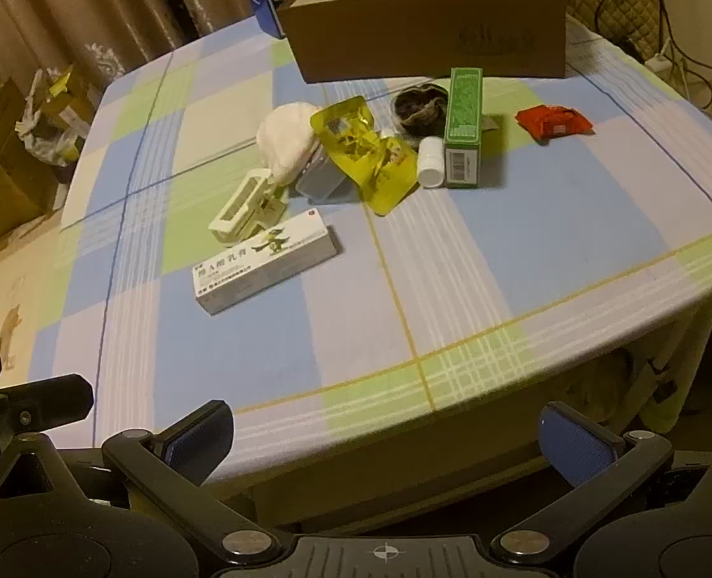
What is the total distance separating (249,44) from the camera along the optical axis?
74.0 cm

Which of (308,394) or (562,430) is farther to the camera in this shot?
(308,394)

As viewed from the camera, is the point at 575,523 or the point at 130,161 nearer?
the point at 575,523

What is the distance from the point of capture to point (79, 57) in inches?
60.62

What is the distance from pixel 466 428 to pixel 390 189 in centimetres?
42.5

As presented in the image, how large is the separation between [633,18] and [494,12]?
2.385 ft

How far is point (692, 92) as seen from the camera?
850 mm

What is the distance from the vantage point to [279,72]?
64.6cm

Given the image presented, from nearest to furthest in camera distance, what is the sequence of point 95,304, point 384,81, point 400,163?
point 400,163 → point 95,304 → point 384,81

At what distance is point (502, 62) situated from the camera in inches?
19.34

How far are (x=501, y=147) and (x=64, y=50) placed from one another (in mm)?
1894

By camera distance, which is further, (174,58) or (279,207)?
(174,58)

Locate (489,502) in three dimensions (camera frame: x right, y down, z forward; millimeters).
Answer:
(261, 427, 851)

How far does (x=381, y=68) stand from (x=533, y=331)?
39.6 cm

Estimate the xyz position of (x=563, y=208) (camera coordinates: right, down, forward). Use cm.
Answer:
(17.6, -6.9, 37.4)

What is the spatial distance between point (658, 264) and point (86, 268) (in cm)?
59.8

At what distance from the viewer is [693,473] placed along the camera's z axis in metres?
0.07

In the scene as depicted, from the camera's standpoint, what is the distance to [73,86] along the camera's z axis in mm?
1113

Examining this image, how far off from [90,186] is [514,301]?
0.61 meters

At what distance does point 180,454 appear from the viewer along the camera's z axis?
3.74 inches

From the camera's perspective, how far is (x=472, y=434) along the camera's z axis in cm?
68.1

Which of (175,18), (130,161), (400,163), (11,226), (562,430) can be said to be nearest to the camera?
(562,430)

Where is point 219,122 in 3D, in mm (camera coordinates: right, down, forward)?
(-190, -229, 608)
